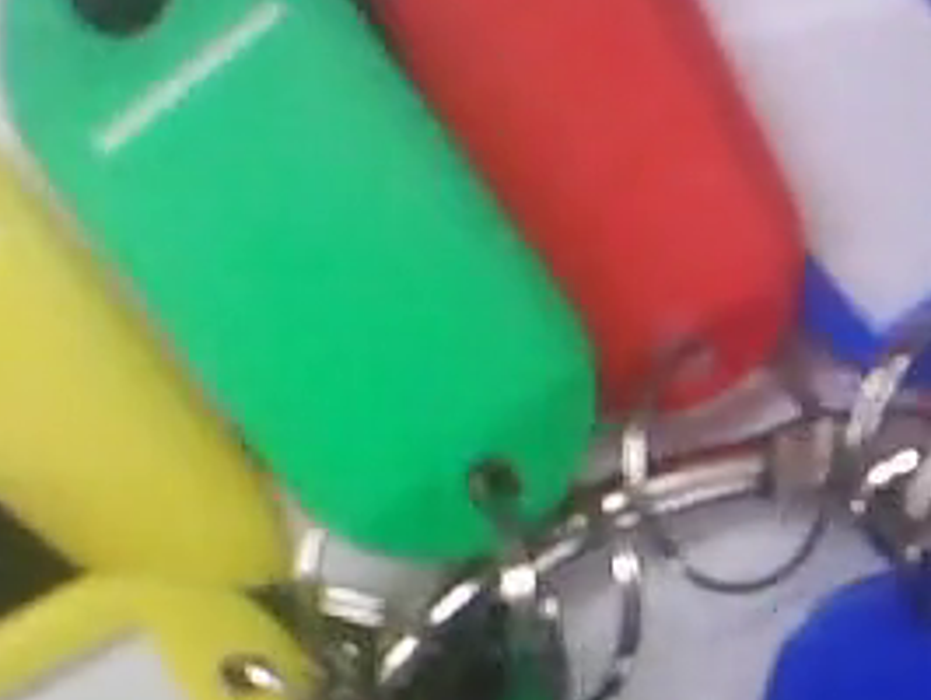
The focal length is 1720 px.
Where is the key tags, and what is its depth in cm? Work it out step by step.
Position in the image: (295, 222)
Endpoints: (151, 314), (432, 111)
Apparent span = √((432 - 151)² + (314 - 111)²) = 347 px
Real span ≈ 2.1 cm
Distance = focal length × real span / apparent span = 1720 × 2.1 / 347 = 10.4 cm
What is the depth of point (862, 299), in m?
0.116
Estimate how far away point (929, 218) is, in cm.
11.5
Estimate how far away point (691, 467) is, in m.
0.117
